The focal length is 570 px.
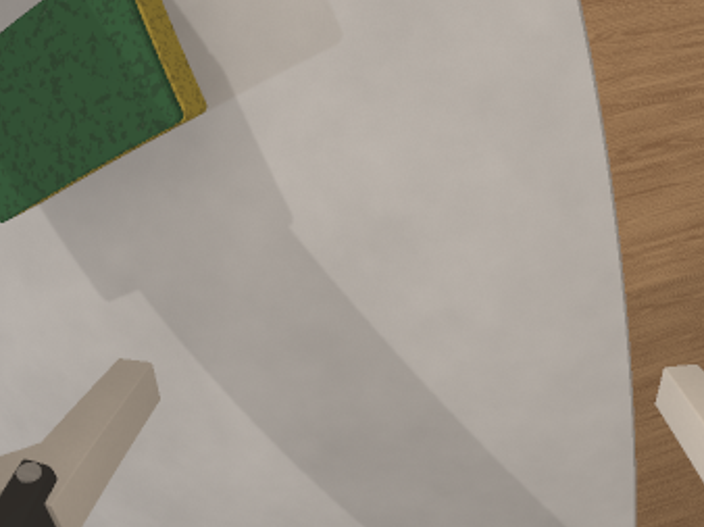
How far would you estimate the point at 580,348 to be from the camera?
25.0 centimetres

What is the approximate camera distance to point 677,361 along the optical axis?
108.6 cm

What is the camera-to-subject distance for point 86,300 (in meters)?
0.27

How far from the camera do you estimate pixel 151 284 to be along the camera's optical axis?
261 millimetres

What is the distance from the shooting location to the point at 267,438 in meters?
0.29

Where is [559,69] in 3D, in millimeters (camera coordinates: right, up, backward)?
(81, 76, -203)

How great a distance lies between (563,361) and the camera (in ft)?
0.83

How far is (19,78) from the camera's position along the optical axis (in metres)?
0.20

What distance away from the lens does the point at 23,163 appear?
210 mm
